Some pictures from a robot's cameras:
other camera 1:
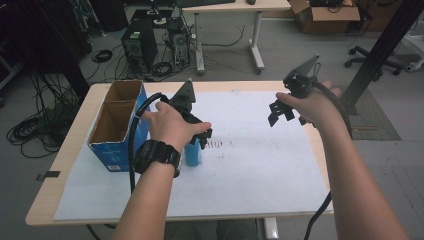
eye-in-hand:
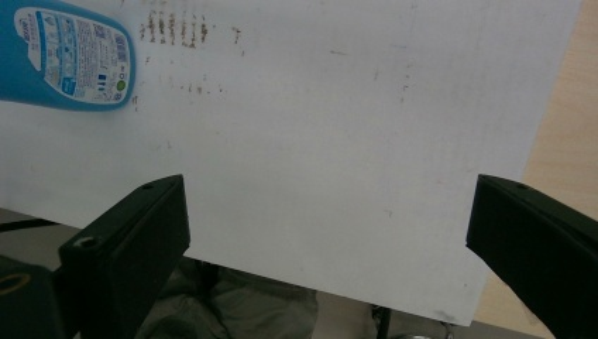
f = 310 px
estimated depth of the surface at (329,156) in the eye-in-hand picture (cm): 29.5
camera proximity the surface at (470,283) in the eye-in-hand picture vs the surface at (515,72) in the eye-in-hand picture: surface at (515,72) in the eye-in-hand picture
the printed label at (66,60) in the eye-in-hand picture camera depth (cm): 23.9
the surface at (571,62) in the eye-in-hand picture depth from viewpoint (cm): 25.8
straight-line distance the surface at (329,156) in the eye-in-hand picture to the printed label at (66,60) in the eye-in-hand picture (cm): 23.0
